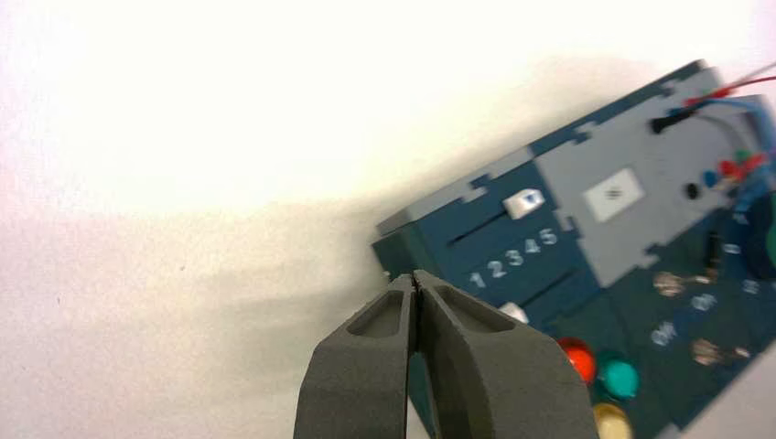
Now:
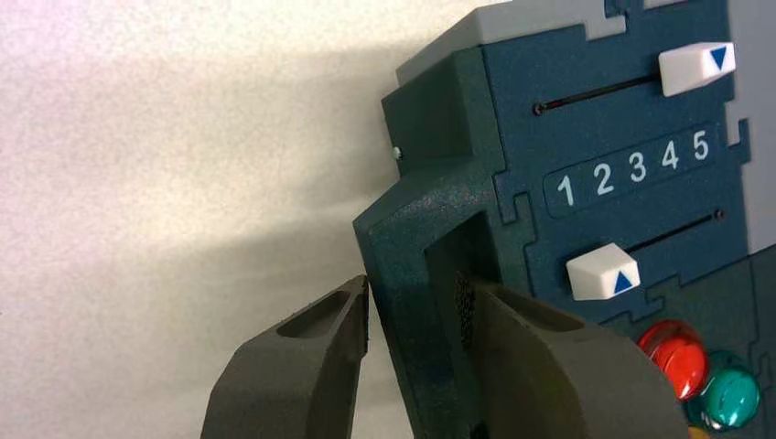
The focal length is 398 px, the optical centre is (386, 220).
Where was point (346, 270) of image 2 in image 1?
hidden
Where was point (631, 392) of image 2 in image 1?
on the gripper
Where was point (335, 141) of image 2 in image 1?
[346, 268]
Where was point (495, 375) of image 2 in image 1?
on the gripper
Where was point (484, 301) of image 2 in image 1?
on the gripper
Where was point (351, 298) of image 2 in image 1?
on the gripper
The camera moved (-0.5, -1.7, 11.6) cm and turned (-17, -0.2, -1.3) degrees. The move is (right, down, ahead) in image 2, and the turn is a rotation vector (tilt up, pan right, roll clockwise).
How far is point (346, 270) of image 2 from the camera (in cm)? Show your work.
In image 1: hidden, so can't triangulate
Estimated depth ≈ 19.8 cm
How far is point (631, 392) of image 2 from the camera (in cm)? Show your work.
In image 1: it moves with the camera, so can't triangulate
Estimated depth ≈ 6.9 cm
